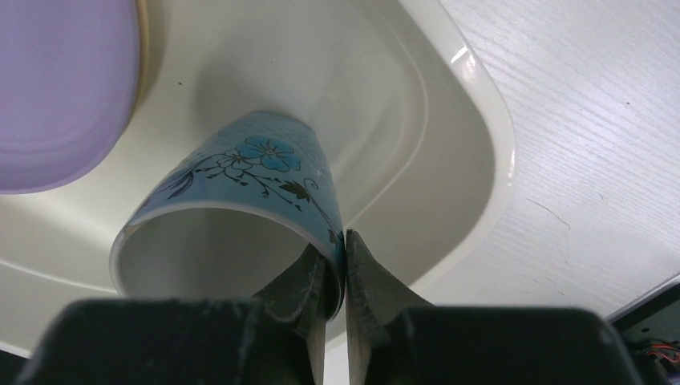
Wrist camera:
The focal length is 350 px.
<question>What's the left-right separation from the fingertips to the blue-handled mug near 223,226?</question>
<answer>5.7 centimetres left, roughly.</answer>
<question>Please estimate how far the blue-handled mug near 223,226 lies ahead of the gripper tips along its pointing axis.</question>
<answer>The blue-handled mug near 223,226 is 1.5 centimetres ahead.</answer>
